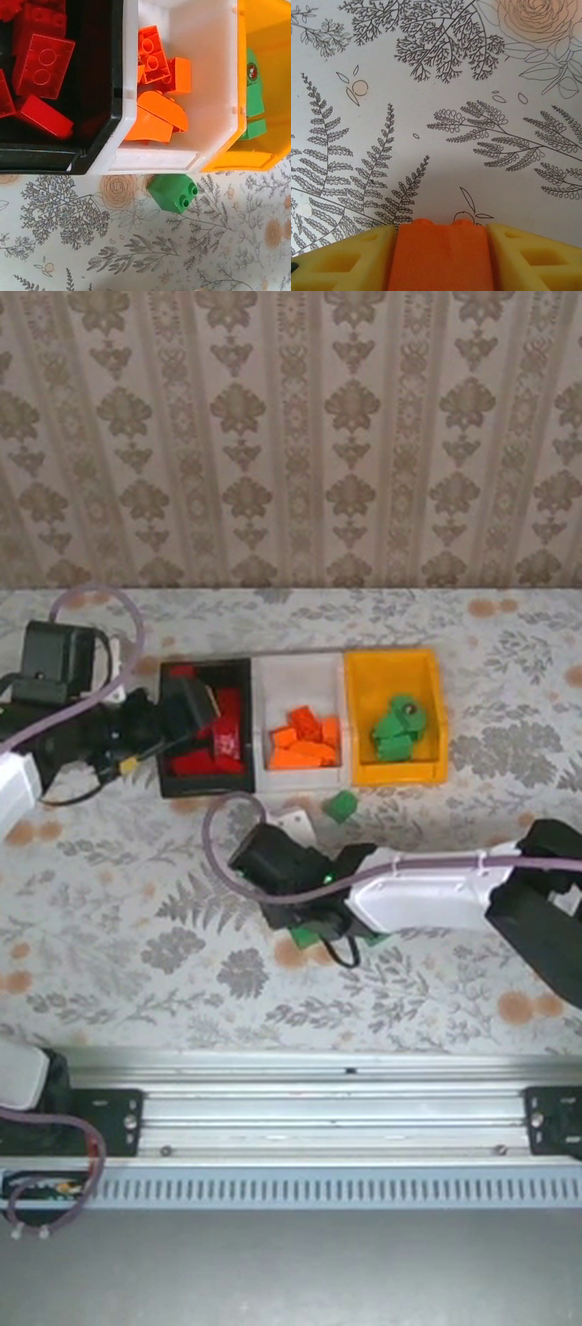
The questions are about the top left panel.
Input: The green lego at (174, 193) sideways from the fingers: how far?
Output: 1.6 inches to the right
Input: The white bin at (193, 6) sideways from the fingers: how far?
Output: 2.3 inches to the right
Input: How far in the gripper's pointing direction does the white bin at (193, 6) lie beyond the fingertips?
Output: 11.3 inches
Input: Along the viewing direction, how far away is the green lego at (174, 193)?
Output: 12.7 inches
